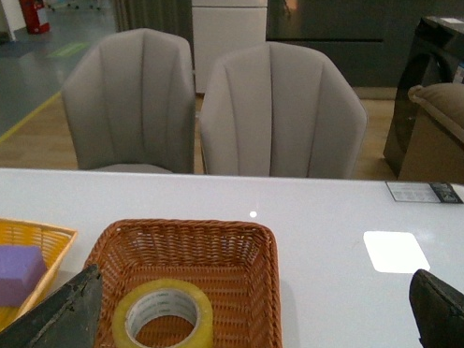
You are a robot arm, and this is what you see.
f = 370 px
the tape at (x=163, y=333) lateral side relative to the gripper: Left.
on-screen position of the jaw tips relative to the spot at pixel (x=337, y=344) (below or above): Above.
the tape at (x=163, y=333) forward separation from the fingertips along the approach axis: 9.4 inches.
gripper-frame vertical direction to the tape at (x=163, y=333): Down.
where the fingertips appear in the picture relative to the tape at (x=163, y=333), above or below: Above.
